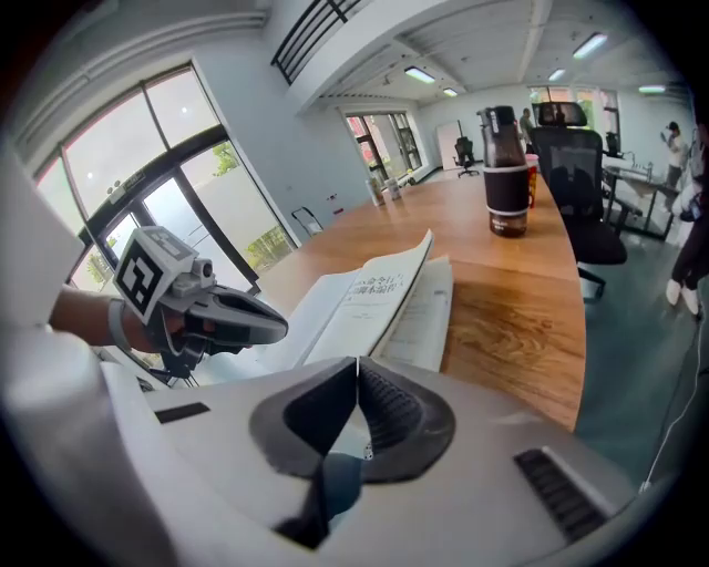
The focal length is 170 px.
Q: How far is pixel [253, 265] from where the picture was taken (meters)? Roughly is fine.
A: 2.6
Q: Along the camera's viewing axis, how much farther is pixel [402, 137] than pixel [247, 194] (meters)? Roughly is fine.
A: 2.3
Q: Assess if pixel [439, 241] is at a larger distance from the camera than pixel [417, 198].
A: No.
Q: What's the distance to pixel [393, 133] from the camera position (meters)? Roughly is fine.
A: 4.3
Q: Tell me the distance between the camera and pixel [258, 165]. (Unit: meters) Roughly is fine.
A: 2.1
